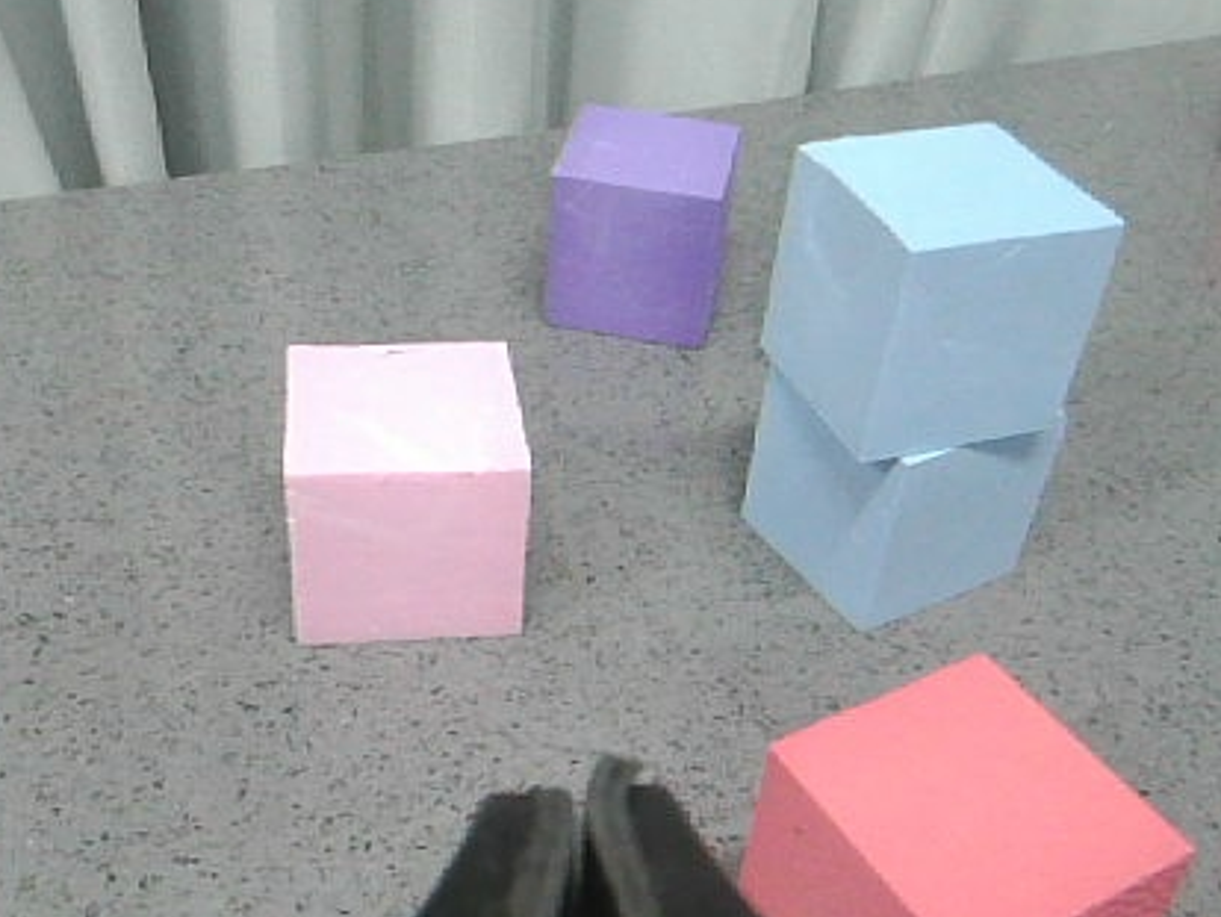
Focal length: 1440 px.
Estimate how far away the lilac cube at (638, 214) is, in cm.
52.7
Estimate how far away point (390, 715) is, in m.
0.380
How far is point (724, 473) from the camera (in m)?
0.468
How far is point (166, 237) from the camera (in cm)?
56.2
